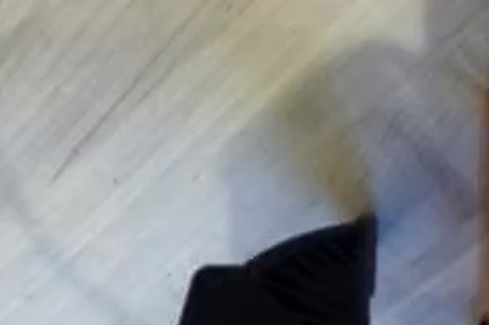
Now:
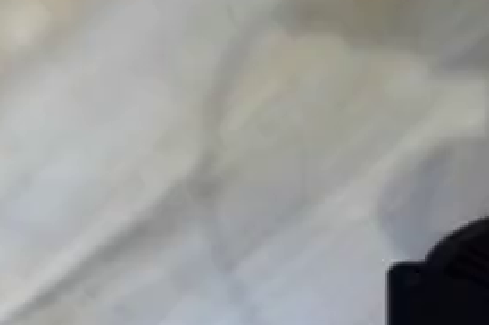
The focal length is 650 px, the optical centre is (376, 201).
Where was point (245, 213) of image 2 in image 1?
[64, 89]
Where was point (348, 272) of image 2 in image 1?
[242, 168]
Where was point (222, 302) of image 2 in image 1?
[54, 229]
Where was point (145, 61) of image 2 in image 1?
out of view
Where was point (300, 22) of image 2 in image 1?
out of view
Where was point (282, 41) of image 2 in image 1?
out of view
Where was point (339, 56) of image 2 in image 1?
out of view
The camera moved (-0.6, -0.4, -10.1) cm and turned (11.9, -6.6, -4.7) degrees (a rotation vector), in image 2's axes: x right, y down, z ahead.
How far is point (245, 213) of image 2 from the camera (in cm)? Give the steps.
Match in image 1: (64, 89)
Lens distortion: small
Corrected for the turn = (64, 89) rotated by (-11.9, 6.6, 4.7) degrees = (160, 206)
Shift in x = 160 - 245 = -85 px
Pixels from centre = 160 - 376 = -216 px
Depth = (focal length · move right - pixels from centre · move ahead) / shift = (650 · (-0.6) - (-216) · (-10.1)) / (-85) = (-390 - 2181.6) / (-85) = -2571.6 / (-85) = 30.3 cm
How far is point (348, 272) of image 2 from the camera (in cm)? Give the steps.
Match in image 1: (242, 168)
Lens distortion: small
Corrected for the turn = (242, 168) rotated by (-11.9, 6.6, 4.7) degrees = (315, 295)
Shift in x = 315 - 348 = -33 px
Pixels from centre = 315 - 376 = -61 px
Depth = (focal length · move right - pixels from centre · move ahead) / shift = (650 · (-0.6) - (-61) · (-10.1)) / (-33) = (-390 - 616.1) / (-33) = -1006.1 / (-33) = 30.5 cm
